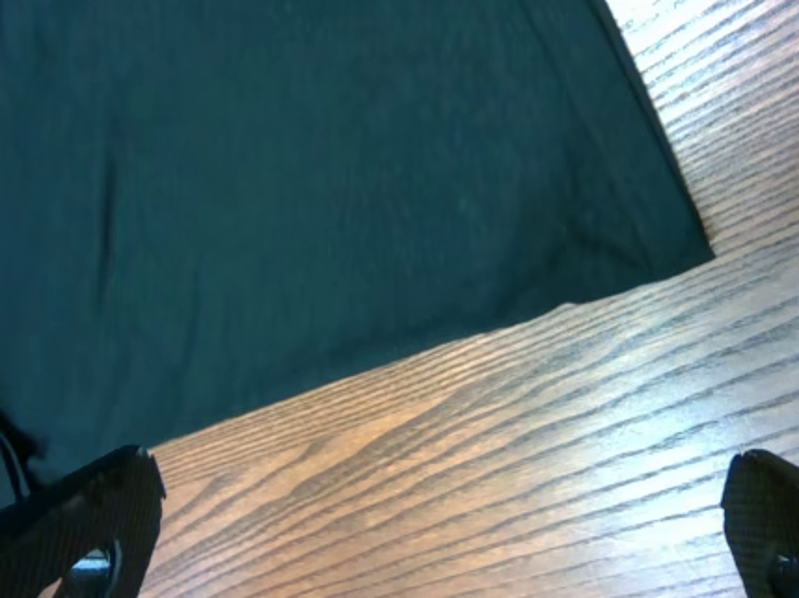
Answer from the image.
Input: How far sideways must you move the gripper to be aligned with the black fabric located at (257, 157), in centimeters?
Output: 7.5 centimeters left
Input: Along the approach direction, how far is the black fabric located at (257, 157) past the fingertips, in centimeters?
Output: About 16.7 centimeters
